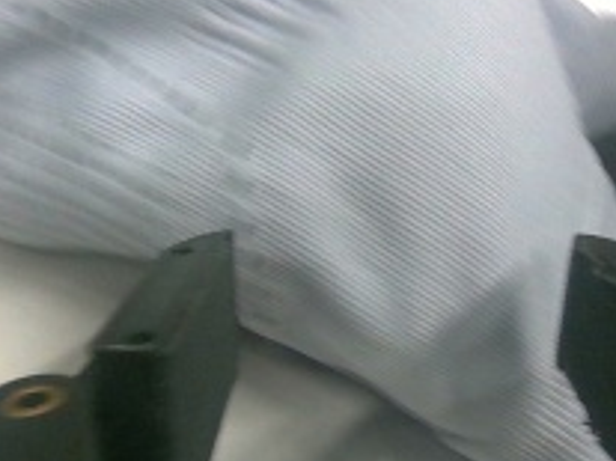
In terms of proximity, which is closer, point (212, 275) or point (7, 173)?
point (212, 275)

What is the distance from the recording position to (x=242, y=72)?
0.100m

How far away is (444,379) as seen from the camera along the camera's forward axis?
13.1 centimetres

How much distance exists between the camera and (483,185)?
0.104 m

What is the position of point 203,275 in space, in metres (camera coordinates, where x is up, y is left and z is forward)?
(-0.006, 0.014, 0.088)

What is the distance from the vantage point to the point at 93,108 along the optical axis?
0.105 m

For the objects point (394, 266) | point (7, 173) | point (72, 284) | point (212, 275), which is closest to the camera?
point (212, 275)

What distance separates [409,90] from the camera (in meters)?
0.115

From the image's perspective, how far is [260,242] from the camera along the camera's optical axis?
0.339 feet

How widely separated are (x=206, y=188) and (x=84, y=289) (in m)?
0.065

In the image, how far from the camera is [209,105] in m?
0.101

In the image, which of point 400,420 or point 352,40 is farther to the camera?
point 400,420

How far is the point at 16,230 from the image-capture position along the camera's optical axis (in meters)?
0.140

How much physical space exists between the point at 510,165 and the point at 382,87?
1.02 inches

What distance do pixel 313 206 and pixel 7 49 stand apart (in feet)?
0.221

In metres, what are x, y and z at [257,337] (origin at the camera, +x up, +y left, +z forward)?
(-0.026, 0.012, 0.157)

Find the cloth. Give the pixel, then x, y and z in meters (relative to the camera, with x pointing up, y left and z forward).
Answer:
(308, 96), at (0.023, 0.000, 0.113)

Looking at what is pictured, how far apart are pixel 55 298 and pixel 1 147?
3.7 cm
